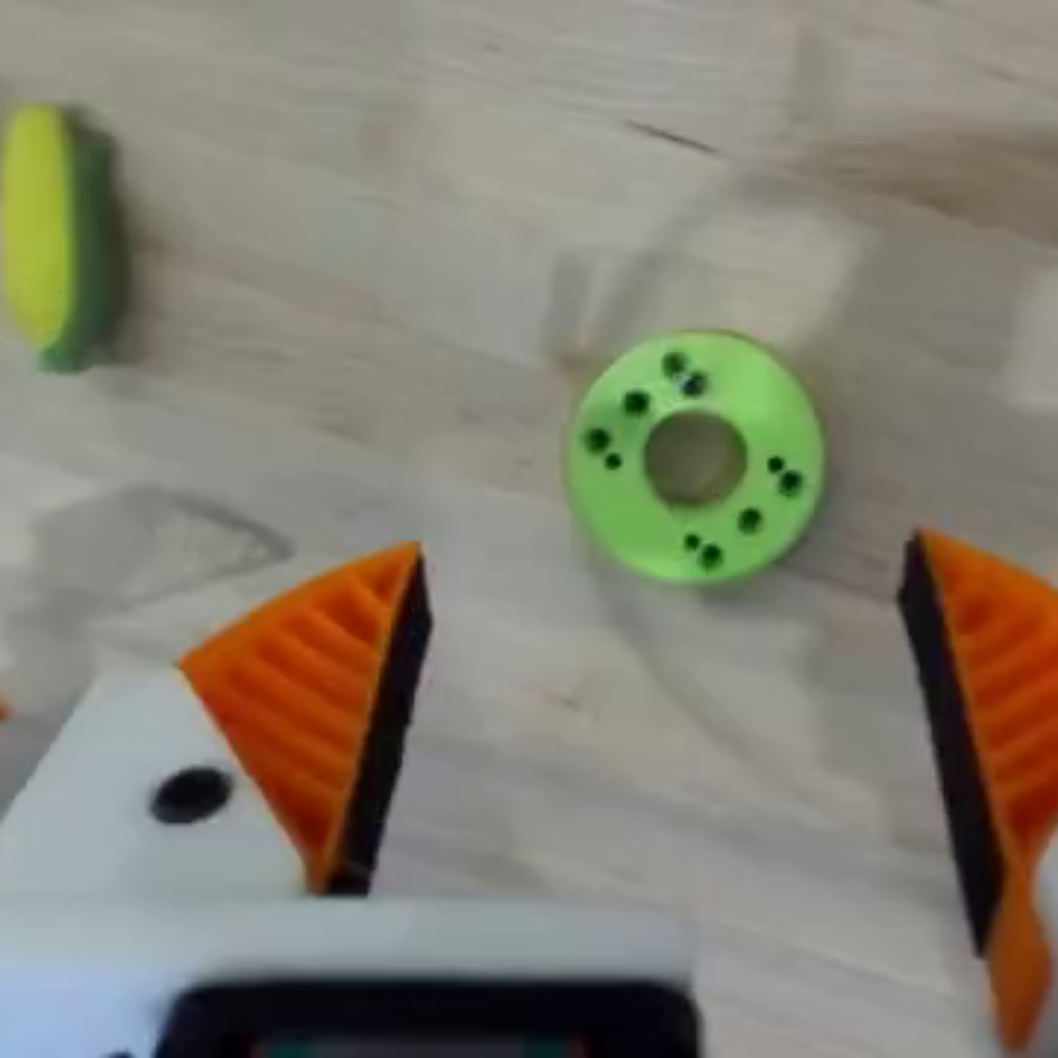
how wide the green disc @ (695,456) is? Answer: 8.9 cm.
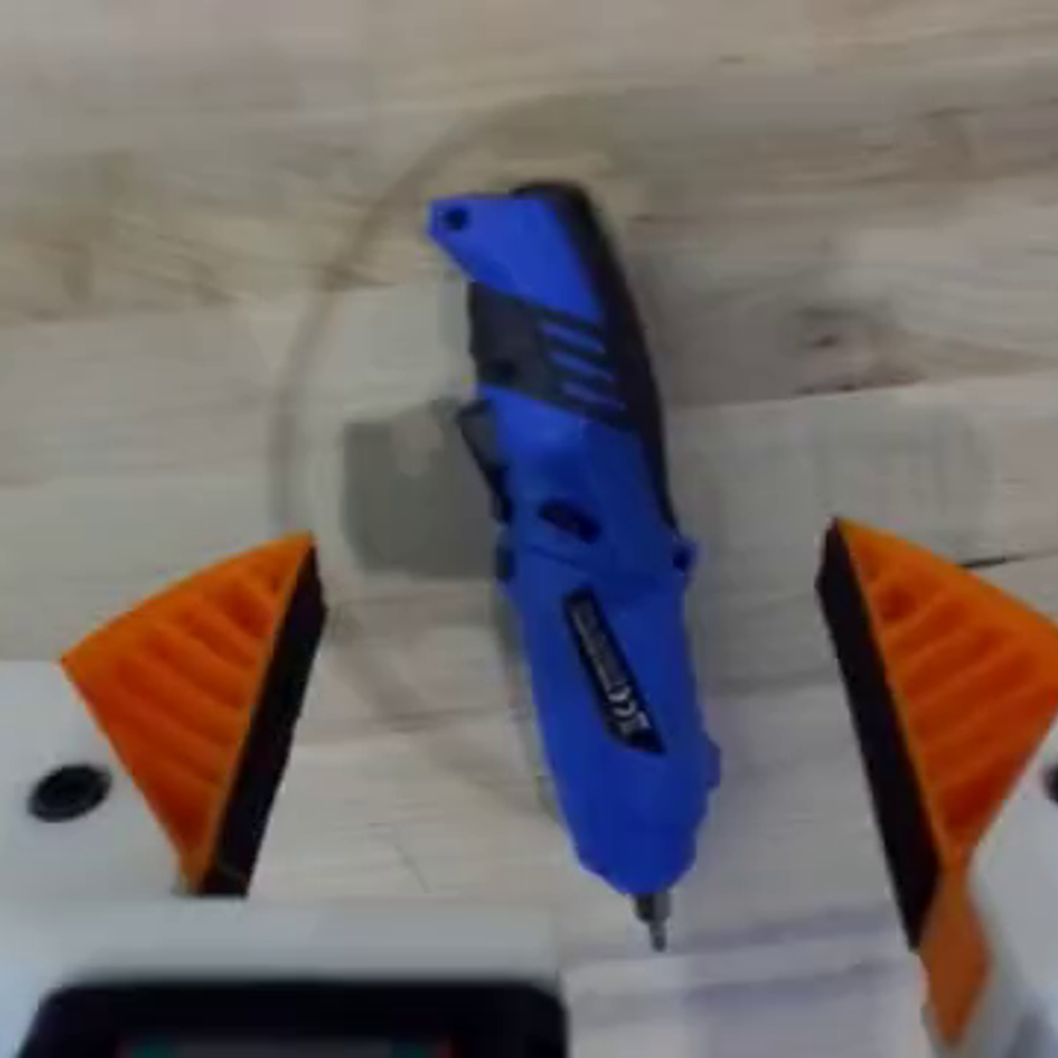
how wide the screwdriver @ (577,559) is? Answer: 5.3 cm.
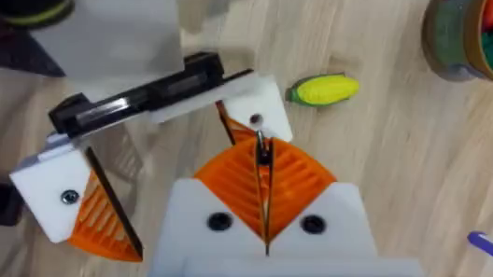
how wide the vegetable @ (323,90) is? Answer: 3.9 cm.
